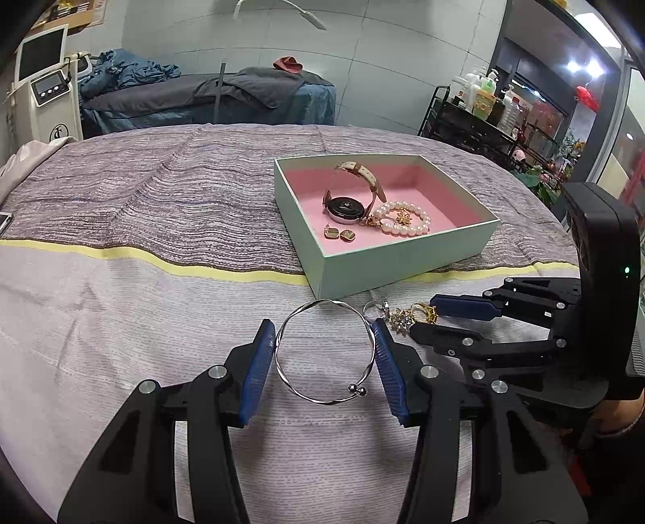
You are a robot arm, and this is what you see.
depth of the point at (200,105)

Its depth is about 0.731m.

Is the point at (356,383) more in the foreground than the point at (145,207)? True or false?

True

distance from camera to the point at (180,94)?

About 0.726m from the camera.

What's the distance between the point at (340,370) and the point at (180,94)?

About 1.123m apart.

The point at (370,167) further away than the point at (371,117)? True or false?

False

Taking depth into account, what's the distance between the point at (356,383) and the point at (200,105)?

1.017m

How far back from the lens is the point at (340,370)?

The depth is 0.143m.

